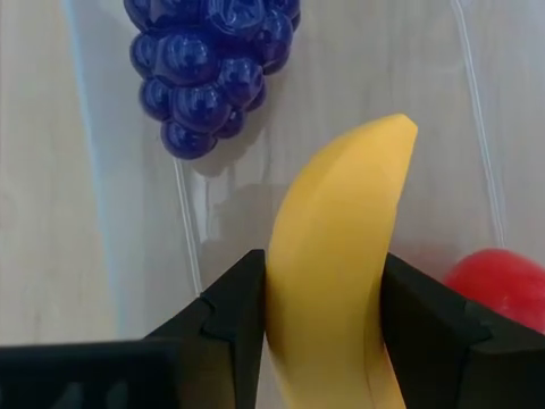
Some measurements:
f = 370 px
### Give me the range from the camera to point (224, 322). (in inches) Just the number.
2.6

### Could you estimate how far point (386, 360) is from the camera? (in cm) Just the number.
8.6

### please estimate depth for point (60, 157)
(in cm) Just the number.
13.4

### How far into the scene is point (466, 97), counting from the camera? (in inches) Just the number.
5.6

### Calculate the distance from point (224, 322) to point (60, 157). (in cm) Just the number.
10.2

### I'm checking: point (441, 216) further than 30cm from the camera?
Nope.

